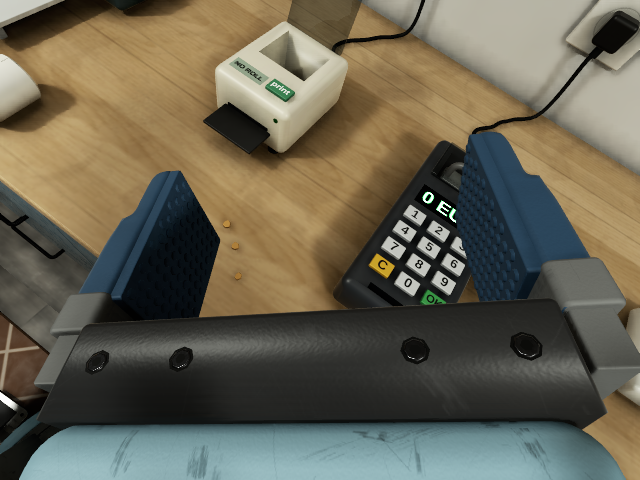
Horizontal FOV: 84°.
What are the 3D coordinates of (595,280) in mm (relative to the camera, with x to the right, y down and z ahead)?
(54, 8, 69)

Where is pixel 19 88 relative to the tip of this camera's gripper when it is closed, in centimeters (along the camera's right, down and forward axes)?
(-33.0, -14.9, 25.8)

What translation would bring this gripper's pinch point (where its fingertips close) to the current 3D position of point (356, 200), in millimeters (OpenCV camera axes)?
(45, -34, 325)

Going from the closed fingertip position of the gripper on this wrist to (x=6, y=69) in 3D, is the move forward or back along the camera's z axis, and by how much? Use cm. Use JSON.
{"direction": "forward", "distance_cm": 24.8}

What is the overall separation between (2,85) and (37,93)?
34 mm

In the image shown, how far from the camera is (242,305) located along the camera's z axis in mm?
369

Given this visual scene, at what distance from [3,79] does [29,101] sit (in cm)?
3.2

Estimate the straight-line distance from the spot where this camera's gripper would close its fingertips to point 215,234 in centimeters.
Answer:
5.0

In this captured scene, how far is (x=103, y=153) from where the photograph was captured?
1.356 ft

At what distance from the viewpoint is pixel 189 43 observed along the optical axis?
51.8 cm

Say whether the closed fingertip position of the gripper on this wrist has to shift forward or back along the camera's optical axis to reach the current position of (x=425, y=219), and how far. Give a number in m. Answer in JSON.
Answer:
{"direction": "forward", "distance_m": 0.258}

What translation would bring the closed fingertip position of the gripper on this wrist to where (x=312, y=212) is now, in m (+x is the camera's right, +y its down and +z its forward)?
(-0.011, -0.017, 0.304)

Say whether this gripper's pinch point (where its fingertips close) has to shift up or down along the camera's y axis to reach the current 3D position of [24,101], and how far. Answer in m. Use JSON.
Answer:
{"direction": "up", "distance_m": 0.139}

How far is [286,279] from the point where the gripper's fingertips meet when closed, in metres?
0.270

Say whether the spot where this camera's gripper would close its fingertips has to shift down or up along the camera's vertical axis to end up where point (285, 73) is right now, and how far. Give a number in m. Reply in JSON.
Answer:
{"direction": "up", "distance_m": 0.181}

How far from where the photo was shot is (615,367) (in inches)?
2.39

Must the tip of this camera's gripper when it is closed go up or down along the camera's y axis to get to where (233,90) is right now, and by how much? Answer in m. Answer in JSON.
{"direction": "up", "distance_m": 0.157}

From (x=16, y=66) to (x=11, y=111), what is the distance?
4.8 centimetres

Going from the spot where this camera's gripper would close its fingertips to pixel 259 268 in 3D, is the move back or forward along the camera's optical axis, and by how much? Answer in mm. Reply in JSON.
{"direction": "forward", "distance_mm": 260}

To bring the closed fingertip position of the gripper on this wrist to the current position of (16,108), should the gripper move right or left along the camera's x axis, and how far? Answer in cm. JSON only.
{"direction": "left", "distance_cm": 34.1}
